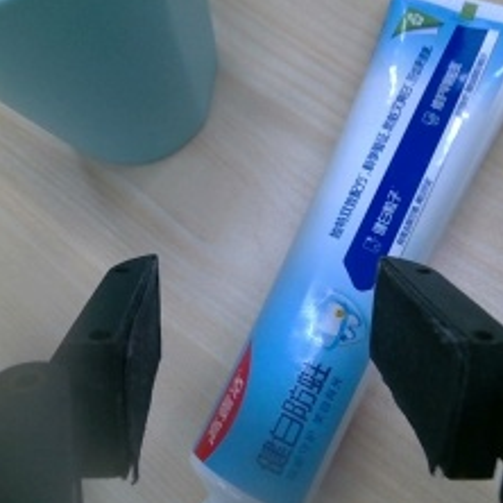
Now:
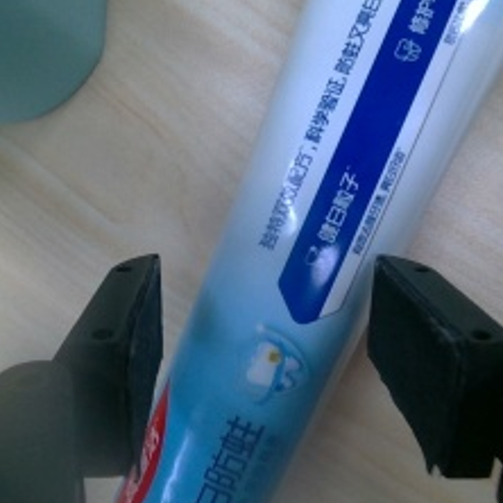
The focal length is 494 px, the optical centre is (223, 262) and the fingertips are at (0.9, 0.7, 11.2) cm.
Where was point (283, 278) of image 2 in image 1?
[347, 257]
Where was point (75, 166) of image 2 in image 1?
[176, 199]
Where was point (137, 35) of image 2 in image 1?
[232, 111]
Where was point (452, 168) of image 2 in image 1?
[462, 208]
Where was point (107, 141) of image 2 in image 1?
[203, 182]
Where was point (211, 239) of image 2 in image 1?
[281, 251]
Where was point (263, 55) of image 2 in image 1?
[325, 130]
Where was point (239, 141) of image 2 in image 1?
[304, 186]
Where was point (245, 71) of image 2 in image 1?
[311, 139]
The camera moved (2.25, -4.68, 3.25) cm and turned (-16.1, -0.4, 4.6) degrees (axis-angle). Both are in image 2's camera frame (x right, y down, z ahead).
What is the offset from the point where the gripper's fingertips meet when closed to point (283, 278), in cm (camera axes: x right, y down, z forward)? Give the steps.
Match in image 1: (347, 257)
Lens distortion: small
Corrected for the turn = (347, 257) rotated by (16.1, 0.4, -4.6) degrees = (350, 103)
Shift in y = 103 - 278 = -175 px
Pixels from centre = 103 - 262 = -159 px
Depth = (focal length × move down - pixels from centre × move ahead) / shift = (494 × (-4.68) - (-159) × 3.25) / (-175) = (-2311.92 - (-516.75)) / (-175) = -1795.17 / (-175) = 10.3 cm
Right of the camera = (x - centre x) × depth / focal length = (283 - 223) × 10.3 / 494 = 1.3 cm
Down from the camera = (y - centre y) × depth / focal length = (278 - 262) × 10.3 / 494 = 0.3 cm
From the fingertips = (right, down, depth) - fingertips = (1.3, 0.3, 10.3) - (0.9, 0.7, 11.2) = (0.4, -0.4, -0.9) cm
Between the fingers? yes
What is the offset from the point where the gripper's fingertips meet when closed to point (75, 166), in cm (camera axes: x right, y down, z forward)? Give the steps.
Match in image 1: (176, 199)
Lens distortion: small
Corrected for the turn = (176, 199) rotated by (16.1, 0.4, -4.6) degrees = (165, 53)
Shift in y = 53 - 166 = -113 px
Pixels from centre = 53 - 262 = -209 px
Depth = (focal length × move down - pixels from centre × move ahead) / shift = (494 × (-4.68) - (-209) × 3.25) / (-113) = (-2311.92 - (-679.25)) / (-113) = -1632.67 / (-113) = 14.4 cm
Right of the camera = (x - centre x) × depth / focal length = (75 - 223) × 14.4 / 494 = -4.3 cm
Down from the camera = (y - centre y) × depth / focal length = (166 - 262) × 14.4 / 494 = -2.8 cm
From the fingertips = (right, down, depth) - fingertips = (-4.3, -2.8, 14.4) - (0.9, 0.7, 11.2) = (-5.2, -3.5, 3.2) cm
Between the fingers? no
